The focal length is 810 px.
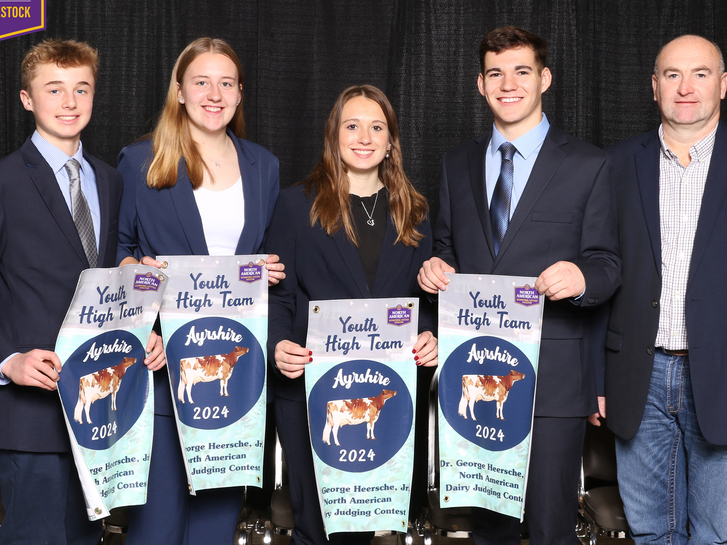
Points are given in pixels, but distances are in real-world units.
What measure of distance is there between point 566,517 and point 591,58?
2205 millimetres

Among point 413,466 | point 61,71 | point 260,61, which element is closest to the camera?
point 61,71

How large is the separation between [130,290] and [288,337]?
49cm

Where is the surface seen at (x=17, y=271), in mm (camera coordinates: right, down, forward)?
(-904, -4, 2146)

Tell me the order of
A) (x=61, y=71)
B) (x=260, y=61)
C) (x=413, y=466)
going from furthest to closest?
(x=260, y=61), (x=413, y=466), (x=61, y=71)

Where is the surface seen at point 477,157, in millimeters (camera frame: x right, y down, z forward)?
(355, -358, 2520)

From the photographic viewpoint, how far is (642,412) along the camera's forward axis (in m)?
2.46

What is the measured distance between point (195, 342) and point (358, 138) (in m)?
0.75

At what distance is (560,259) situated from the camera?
2.38 meters

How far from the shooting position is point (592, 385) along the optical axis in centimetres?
244

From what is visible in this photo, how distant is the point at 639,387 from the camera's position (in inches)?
96.1

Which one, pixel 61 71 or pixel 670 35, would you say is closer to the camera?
pixel 61 71

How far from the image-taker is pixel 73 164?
2247 mm

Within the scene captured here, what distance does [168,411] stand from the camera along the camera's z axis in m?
2.39

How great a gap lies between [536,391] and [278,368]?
75 centimetres

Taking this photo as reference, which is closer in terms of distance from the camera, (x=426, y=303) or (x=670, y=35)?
(x=426, y=303)

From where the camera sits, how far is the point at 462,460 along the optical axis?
2313 millimetres

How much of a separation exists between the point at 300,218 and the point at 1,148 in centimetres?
211

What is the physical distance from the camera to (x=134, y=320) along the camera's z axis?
86.2 inches

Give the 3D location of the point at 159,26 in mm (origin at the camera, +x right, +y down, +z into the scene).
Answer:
(-938, -1135, 3732)

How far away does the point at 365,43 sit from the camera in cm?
369

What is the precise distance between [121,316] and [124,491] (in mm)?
478
